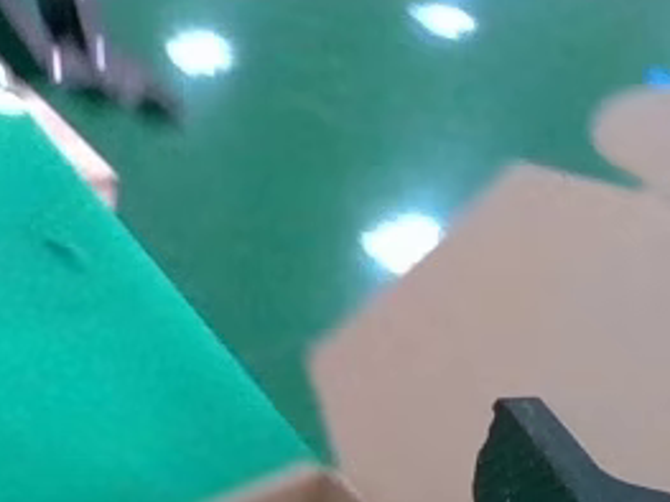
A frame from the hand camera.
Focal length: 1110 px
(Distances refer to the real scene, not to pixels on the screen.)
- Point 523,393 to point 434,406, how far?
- 3.6 cm
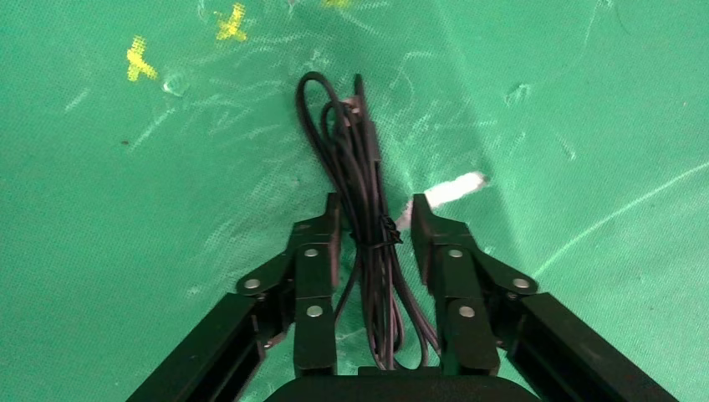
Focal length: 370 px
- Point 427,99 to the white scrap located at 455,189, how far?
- 4.4 cm
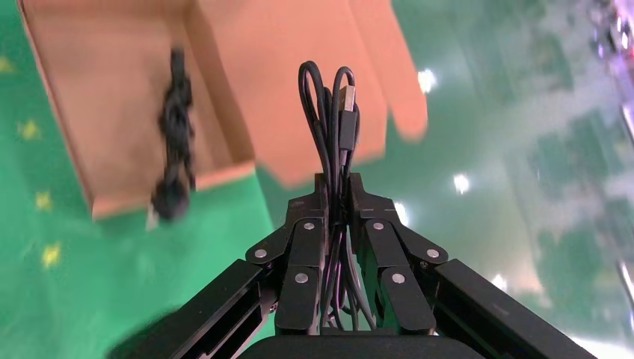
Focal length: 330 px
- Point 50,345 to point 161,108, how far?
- 27.3 cm
